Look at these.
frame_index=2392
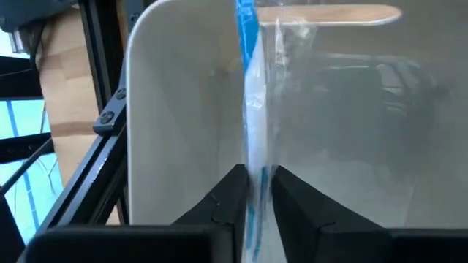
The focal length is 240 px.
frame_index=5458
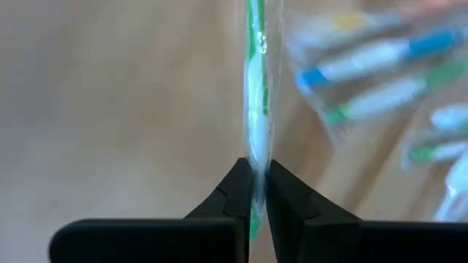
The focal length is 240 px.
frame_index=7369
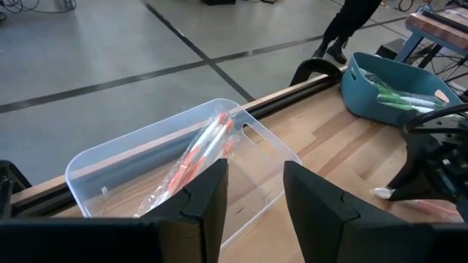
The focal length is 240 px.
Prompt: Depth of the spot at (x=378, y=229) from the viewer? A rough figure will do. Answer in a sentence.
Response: The distance from the camera to the spot at (x=378, y=229) is 46 millimeters.

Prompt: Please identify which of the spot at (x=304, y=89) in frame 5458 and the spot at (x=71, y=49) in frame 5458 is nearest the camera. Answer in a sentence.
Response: For the spot at (x=304, y=89) in frame 5458 versus the spot at (x=71, y=49) in frame 5458, closer to the camera is the spot at (x=71, y=49) in frame 5458.

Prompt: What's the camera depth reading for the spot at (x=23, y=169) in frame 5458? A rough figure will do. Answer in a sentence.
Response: Looking through the camera, the spot at (x=23, y=169) in frame 5458 is about 99 millimeters away.

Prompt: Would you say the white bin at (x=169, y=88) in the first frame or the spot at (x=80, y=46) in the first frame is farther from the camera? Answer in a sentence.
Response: Between the spot at (x=80, y=46) in the first frame and the white bin at (x=169, y=88) in the first frame, the one that lies farther from the camera is the spot at (x=80, y=46) in the first frame.

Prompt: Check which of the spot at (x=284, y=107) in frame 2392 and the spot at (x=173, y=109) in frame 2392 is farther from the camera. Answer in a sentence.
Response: Between the spot at (x=284, y=107) in frame 2392 and the spot at (x=173, y=109) in frame 2392, the one lying at greater depth is the spot at (x=284, y=107) in frame 2392.

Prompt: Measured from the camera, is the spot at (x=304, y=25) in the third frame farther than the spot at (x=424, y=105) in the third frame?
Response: yes

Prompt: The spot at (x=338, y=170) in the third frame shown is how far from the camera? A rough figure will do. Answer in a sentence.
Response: From the lens, the spot at (x=338, y=170) in the third frame shown is about 371 millimeters away.

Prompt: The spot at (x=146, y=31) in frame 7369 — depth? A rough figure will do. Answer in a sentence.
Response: In camera coordinates, the spot at (x=146, y=31) in frame 7369 has a depth of 2298 millimeters.

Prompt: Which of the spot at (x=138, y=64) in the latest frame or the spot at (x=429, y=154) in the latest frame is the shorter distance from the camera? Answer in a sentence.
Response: Out of the spot at (x=138, y=64) in the latest frame and the spot at (x=429, y=154) in the latest frame, closest to the camera is the spot at (x=429, y=154) in the latest frame.

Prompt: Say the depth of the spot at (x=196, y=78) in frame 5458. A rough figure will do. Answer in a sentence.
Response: From the lens, the spot at (x=196, y=78) in frame 5458 is about 113 millimeters away.

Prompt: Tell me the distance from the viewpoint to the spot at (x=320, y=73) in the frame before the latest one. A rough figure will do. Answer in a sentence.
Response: The photo places the spot at (x=320, y=73) in the frame before the latest one at a depth of 132 millimeters.

